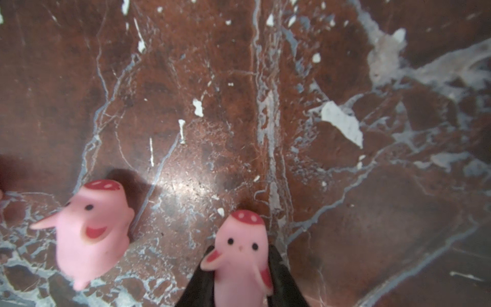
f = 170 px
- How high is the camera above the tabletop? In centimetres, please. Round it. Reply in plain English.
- The camera is at 9 centimetres.
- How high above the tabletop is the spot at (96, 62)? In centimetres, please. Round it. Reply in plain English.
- It's 0 centimetres up.
